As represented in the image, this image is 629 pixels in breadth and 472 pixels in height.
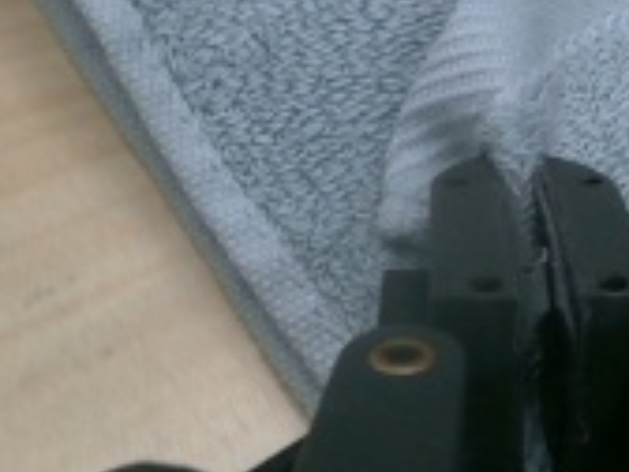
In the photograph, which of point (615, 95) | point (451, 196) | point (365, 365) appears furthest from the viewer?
point (615, 95)

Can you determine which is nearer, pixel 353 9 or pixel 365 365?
pixel 365 365

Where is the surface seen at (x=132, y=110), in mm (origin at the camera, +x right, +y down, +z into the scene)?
(-22, -15, 102)

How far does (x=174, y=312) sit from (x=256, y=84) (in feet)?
0.107

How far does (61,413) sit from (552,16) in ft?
0.305

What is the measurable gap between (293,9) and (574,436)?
0.236ft

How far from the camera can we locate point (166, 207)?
0.101 meters

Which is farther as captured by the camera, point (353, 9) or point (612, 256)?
point (353, 9)

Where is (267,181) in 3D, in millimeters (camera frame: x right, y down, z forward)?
(-5, -7, 102)

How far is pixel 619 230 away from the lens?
85mm

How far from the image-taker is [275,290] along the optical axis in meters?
0.094

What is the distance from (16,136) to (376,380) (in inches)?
3.03

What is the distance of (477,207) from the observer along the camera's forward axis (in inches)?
3.66

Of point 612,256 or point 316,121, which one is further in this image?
point 316,121

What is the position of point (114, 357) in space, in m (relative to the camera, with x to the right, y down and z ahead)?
(-0.025, 0.015, 0.111)

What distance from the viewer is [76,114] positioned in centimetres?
11.1

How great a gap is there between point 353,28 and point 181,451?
0.205 ft

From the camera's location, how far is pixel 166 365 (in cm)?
11.1

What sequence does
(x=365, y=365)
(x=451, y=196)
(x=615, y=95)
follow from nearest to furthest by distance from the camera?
(x=365, y=365), (x=451, y=196), (x=615, y=95)

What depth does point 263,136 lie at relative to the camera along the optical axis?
106 mm

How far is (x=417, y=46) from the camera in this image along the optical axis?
0.120 metres

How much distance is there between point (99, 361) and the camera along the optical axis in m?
0.110
